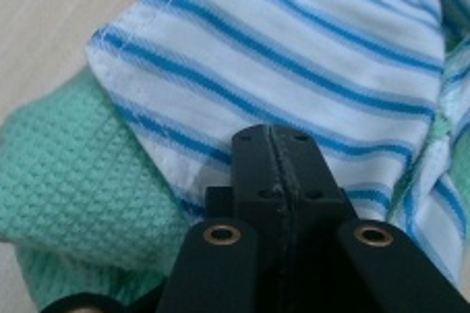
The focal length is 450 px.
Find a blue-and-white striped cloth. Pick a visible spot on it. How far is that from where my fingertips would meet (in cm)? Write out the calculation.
Where the fingertips would meet: pixel (268, 164), depth ≈ 11.4 cm
Blue-and-white striped cloth: pixel (276, 38), depth ≈ 10.0 cm
Forward = object depth - fingertip depth = 10.0 - 11.4 = -1.4 cm
Right of the fingertips ≈ 0.1 cm
Down from the fingertips ≈ -2.9 cm
Straight-line distance = √(forward² + right² + down²) = √((-1.4)² + 0.1² + (-2.9)²) = 3.2 cm
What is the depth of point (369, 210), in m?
0.093
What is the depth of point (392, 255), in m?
0.065
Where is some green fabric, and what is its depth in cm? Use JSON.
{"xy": [73, 200], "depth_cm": 9.6}
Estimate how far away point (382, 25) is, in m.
0.109
